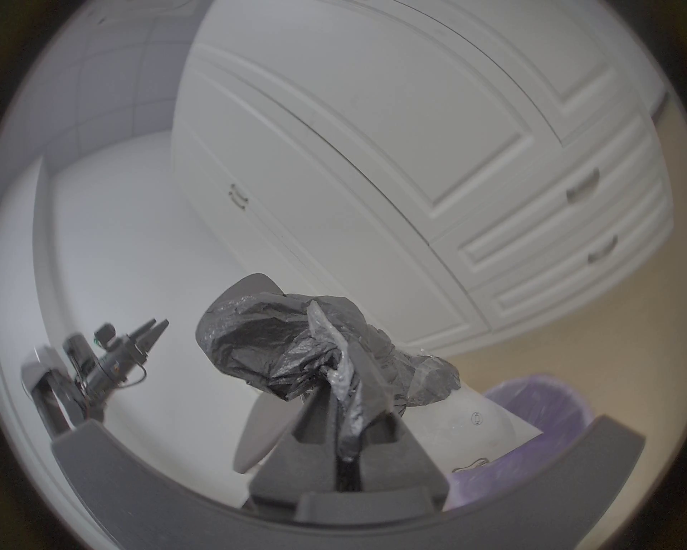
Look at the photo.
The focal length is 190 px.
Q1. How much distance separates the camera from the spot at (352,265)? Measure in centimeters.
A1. 60.0 cm.

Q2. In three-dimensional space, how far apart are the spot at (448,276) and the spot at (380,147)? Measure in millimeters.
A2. 370 mm.

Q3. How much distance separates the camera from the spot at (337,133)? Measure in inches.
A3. 15.5 in.

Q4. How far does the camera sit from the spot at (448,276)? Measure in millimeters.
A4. 465 mm.

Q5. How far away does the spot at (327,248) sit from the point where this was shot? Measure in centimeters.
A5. 61.0 cm.

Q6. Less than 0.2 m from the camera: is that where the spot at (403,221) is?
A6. Nope.

